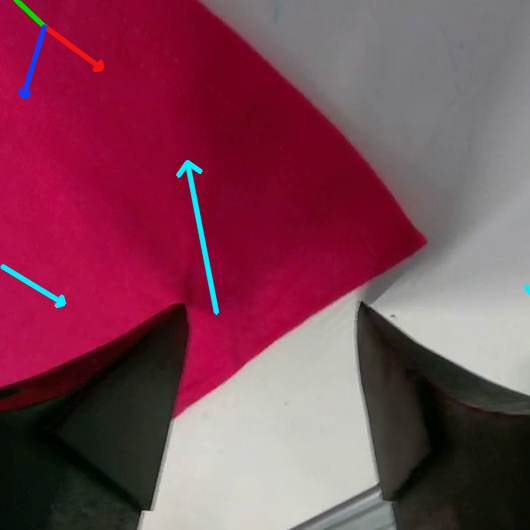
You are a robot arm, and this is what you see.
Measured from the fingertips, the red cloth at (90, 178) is 0.071 meters away.
